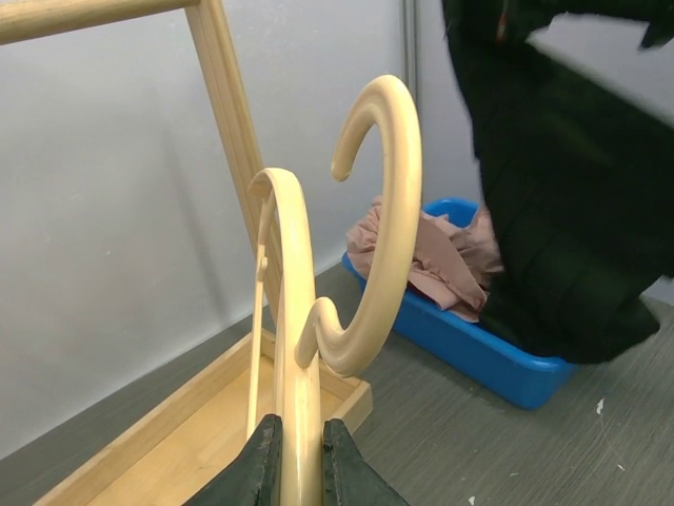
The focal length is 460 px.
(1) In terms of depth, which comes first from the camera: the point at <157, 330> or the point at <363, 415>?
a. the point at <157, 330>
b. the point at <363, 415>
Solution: b. the point at <363, 415>
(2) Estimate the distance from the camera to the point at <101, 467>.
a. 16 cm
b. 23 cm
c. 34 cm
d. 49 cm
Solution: d. 49 cm
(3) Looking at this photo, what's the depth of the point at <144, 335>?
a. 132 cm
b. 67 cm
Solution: b. 67 cm
